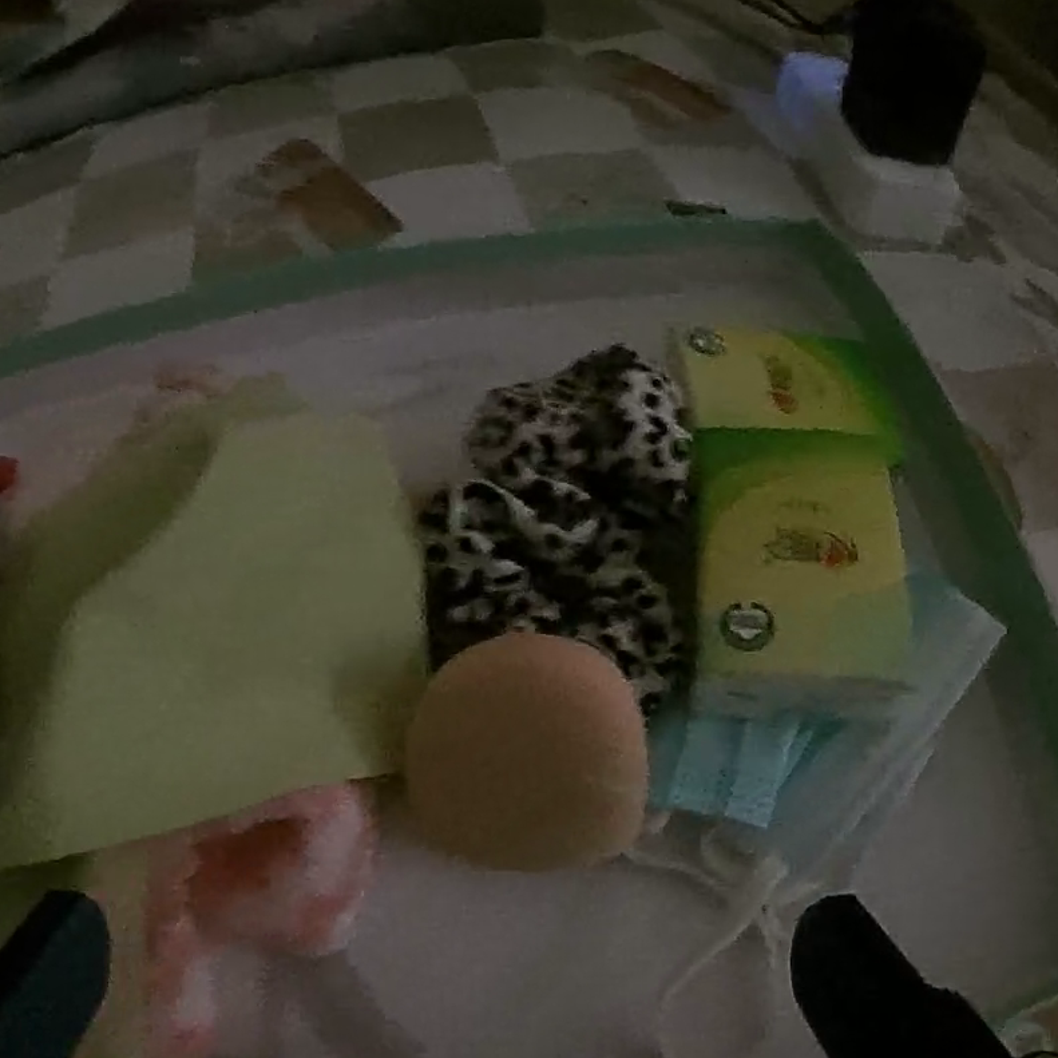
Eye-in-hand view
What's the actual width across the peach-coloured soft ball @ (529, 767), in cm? 5.0 cm.
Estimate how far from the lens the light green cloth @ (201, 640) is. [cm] 15.8 cm.
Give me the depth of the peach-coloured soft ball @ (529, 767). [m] 0.166 m.
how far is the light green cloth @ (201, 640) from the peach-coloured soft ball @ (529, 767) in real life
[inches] 2.8 in.
